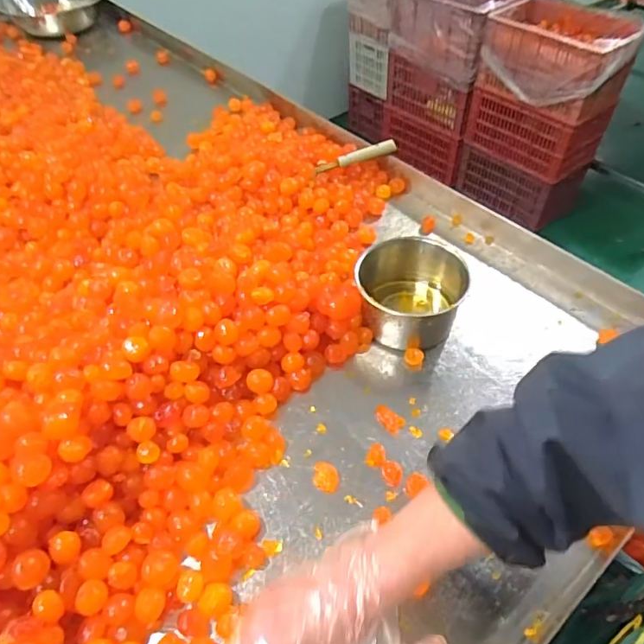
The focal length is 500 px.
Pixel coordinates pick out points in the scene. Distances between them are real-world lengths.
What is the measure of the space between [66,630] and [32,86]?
1.142 m

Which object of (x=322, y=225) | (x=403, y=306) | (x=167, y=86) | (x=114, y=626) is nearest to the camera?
(x=114, y=626)

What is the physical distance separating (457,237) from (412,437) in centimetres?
38.8

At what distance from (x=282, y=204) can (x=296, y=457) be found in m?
0.463

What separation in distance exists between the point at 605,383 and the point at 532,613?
0.293m

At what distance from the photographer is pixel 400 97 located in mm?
2318

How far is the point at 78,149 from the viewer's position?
92.1 centimetres

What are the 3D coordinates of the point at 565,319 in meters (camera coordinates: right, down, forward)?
(0.350, -0.003, 0.713)

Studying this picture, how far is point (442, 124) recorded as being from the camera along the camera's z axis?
2253mm

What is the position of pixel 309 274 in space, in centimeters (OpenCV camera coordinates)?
(-1.7, -6.7, 72.1)

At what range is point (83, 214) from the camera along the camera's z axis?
82.1 cm

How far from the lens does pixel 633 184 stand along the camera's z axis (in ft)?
6.867

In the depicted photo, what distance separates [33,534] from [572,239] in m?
2.172

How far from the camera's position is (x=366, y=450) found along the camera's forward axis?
0.583 metres

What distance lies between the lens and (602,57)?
1.602 metres

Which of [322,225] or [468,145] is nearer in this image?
[322,225]

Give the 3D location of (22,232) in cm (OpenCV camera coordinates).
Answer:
(-49.0, -14.5, 82.8)

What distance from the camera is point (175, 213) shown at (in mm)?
792

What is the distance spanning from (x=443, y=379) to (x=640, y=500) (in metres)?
0.358

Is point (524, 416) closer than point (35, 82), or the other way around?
point (524, 416)

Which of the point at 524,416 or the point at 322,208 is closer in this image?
the point at 524,416

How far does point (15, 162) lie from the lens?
88.4 cm

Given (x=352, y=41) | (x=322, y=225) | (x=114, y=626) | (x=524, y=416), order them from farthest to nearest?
(x=352, y=41)
(x=322, y=225)
(x=114, y=626)
(x=524, y=416)
